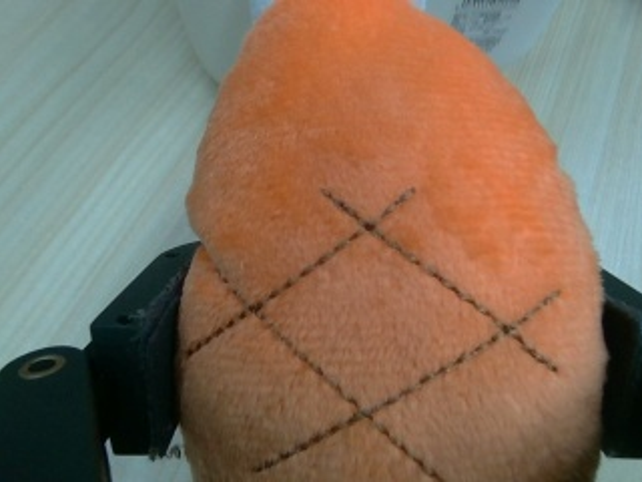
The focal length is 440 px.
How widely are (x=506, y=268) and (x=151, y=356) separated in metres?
0.06

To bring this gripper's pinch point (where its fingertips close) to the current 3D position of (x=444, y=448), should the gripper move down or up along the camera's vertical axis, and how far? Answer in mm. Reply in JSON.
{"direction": "down", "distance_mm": 21}

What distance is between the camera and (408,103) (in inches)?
2.58

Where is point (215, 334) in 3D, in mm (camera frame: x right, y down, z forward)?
(-16, 14, 65)

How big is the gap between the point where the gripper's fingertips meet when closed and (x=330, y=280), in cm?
5.2

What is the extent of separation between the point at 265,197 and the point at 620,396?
6.4 cm

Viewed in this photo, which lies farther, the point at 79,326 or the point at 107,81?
the point at 107,81

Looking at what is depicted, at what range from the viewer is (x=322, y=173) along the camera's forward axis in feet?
0.21

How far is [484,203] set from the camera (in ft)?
0.20

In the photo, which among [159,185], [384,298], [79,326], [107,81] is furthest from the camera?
[107,81]

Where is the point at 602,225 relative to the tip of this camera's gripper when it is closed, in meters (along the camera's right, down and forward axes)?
(0.118, -0.013, 0.084)

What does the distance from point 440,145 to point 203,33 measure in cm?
15.6

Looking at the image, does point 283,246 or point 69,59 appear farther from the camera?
point 69,59

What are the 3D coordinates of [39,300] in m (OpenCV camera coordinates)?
(-0.118, 0.025, 0.182)

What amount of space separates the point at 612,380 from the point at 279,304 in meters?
0.06

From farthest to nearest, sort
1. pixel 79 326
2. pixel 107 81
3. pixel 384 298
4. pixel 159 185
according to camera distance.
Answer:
pixel 107 81 → pixel 159 185 → pixel 79 326 → pixel 384 298

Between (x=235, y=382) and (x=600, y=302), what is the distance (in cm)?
5.8

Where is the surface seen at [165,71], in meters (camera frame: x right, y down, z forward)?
(-0.081, -0.089, 0.227)

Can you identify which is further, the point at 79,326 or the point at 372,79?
the point at 79,326

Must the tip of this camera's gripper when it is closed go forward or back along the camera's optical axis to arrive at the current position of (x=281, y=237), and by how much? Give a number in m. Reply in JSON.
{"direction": "back", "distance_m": 0.049}

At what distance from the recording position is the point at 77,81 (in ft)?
0.74

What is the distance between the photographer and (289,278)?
0.06m

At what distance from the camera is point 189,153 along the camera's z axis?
0.686 feet

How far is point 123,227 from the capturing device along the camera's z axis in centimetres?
19.5

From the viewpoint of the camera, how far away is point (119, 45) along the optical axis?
23.4 centimetres

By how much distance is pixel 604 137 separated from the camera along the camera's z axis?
0.703ft
